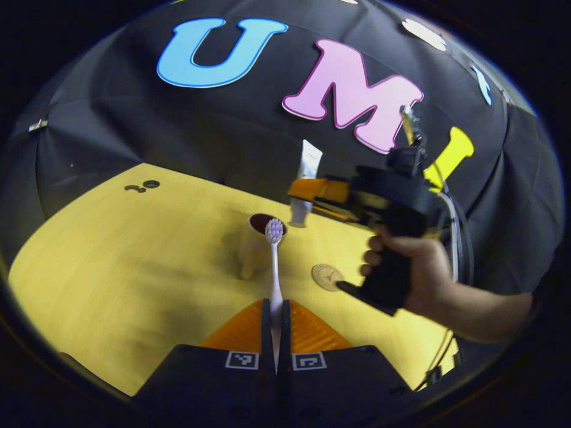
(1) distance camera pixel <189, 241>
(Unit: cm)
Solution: 34.7
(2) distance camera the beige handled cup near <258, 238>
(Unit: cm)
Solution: 28.6
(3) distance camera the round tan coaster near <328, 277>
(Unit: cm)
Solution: 40.0
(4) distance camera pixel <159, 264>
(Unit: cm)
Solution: 26.8
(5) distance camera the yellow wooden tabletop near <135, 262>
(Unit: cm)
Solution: 24.5
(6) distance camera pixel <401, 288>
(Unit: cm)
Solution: 14.2
